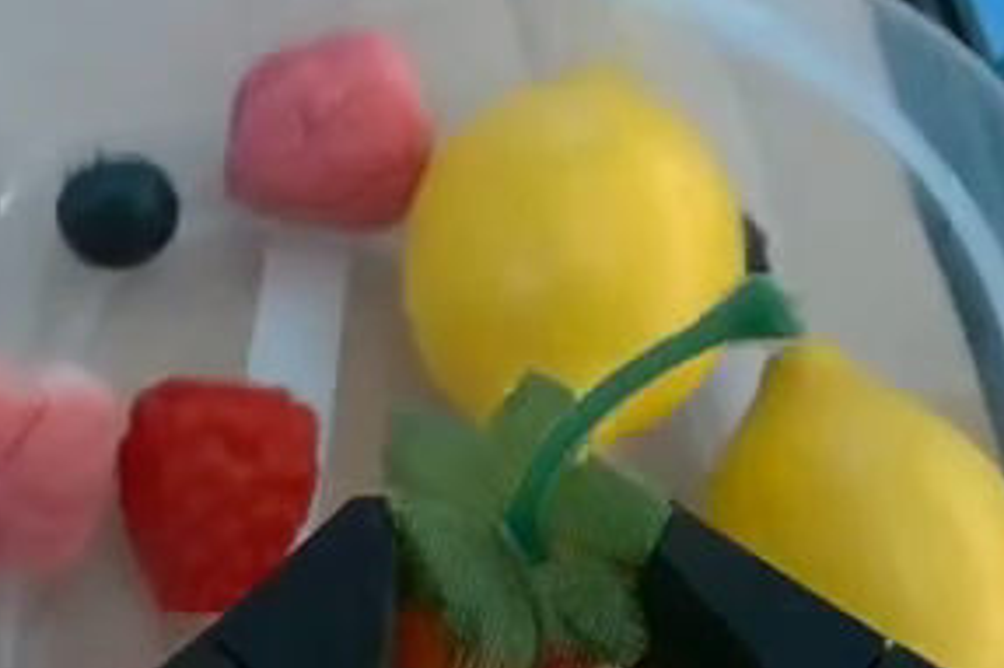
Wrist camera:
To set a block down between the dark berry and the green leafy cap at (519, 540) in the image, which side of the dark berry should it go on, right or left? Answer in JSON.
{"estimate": "right"}
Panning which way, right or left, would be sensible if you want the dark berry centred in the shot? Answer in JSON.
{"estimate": "left"}
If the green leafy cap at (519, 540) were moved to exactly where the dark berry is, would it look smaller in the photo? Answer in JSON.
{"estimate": "yes"}
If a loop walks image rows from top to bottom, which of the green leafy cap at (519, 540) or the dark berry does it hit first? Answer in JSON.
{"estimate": "the dark berry"}
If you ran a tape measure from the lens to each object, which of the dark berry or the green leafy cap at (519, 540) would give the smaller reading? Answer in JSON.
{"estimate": "the green leafy cap"}
